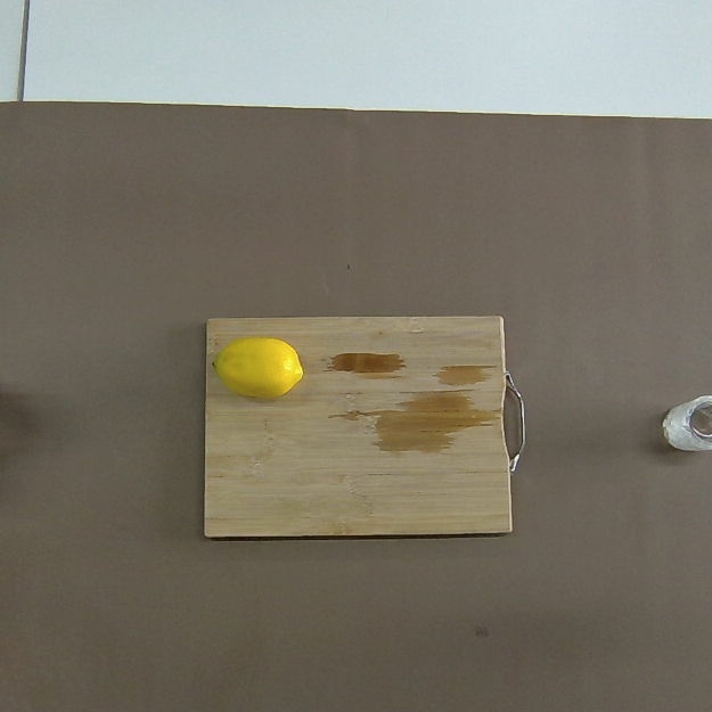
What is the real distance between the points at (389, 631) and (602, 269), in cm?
47.8
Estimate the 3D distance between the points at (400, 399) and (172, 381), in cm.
25.9
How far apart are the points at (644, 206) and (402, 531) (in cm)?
47.9
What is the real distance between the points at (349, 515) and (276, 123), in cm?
47.0
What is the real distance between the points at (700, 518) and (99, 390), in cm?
68.5
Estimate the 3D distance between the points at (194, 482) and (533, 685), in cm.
43.1
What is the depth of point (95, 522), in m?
0.858
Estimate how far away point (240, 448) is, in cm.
85.5
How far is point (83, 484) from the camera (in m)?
0.861
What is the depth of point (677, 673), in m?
0.848
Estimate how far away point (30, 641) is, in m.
0.842
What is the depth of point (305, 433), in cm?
85.8
